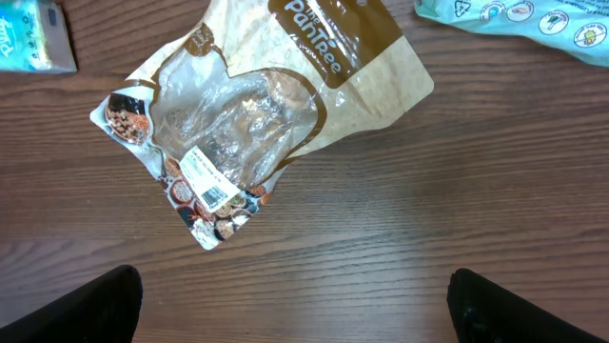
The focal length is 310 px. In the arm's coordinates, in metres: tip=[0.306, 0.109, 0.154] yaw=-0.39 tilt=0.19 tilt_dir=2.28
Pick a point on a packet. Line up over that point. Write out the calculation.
Packet: pixel (290, 74)
Going straight down, the gripper lands at: (336, 146)
Offset right in the picture ≈ -0.030 m
Offset up in the picture ≈ 0.056 m
Picture right, in the arm's axes = (cos(yaw), sin(yaw)) = (cos(-0.39), sin(-0.39)) = (0.925, -0.380)
Picture up, in the arm's axes = (-sin(yaw), cos(yaw)) = (0.380, 0.925)
Move = offset right × picture right + offset up × picture up = -0.030 × (0.925, -0.380) + 0.056 × (0.380, 0.925) = (-0.006, 0.063) m
Target = tip + move = (0.306, 0.109) + (-0.006, 0.063) = (0.300, 0.172) m
Length of the move = √((-0.006)² + 0.063²) = 0.063 m
Lined up before the move (within 0.02 m)? 0.063 ≥ 0.02, so no
